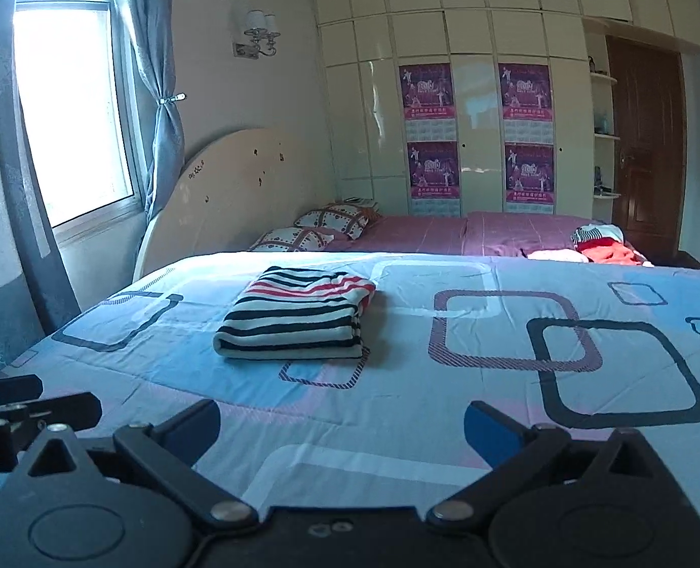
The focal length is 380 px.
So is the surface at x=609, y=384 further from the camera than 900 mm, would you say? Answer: no
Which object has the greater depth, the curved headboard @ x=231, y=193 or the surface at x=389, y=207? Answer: the surface at x=389, y=207
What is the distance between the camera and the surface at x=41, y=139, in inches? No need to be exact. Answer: around 36 in
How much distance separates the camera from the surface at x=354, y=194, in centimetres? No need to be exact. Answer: around 314 cm
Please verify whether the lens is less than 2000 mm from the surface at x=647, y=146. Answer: no
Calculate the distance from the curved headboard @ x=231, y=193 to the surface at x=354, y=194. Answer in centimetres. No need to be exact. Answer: around 156 cm
